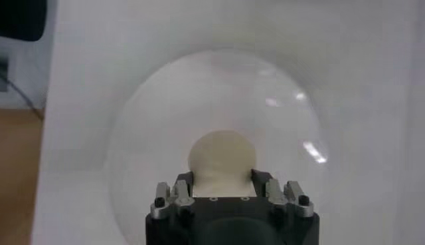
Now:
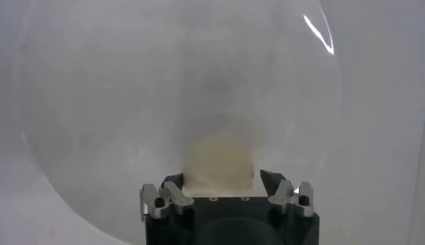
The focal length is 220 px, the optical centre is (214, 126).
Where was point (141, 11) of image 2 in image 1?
[187, 106]
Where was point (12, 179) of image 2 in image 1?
[84, 215]
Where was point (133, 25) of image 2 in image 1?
[180, 115]
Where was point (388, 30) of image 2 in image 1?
[363, 120]
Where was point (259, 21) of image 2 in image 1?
[266, 114]
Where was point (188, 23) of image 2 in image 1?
[217, 114]
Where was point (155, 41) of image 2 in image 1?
[193, 125]
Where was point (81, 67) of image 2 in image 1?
[143, 141]
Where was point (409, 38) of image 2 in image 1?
[380, 127]
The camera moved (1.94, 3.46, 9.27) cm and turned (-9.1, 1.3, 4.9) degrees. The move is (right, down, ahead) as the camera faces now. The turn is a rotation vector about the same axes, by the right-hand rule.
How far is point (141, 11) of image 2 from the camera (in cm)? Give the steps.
Same point in image 1: (187, 106)
Lens distortion: small
Without the rotation = (187, 106) rotated by (9.1, -1.3, -4.9) degrees = (178, 73)
Disparity in y = 73 - 11 = 62 px
Pixels from centre = 73 - 126 = -53 px
Depth = (focal length * move down - pixels from centre * move ahead) / disparity = (220 * 3.46 - (-53) * 9.27) / 62 = (761.2 - (-491.31)) / 62 = 1252.51 / 62 = 20.2 cm
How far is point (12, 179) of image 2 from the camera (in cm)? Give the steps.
Same point in image 1: (84, 215)
Lens distortion: small
Without the rotation = (84, 215) rotated by (9.1, -1.3, -4.9) degrees = (91, 188)
Disparity in x = 91 - 12 = 79 px
Pixels from centre = 91 - 214 = -123 px
Depth = (focal length * move right - pixels from centre * move ahead) / disparity = (220 * 1.94 - (-123) * 9.27) / 79 = (426.8 - (-1140.21)) / 79 = 1567.01 / 79 = 19.8 cm
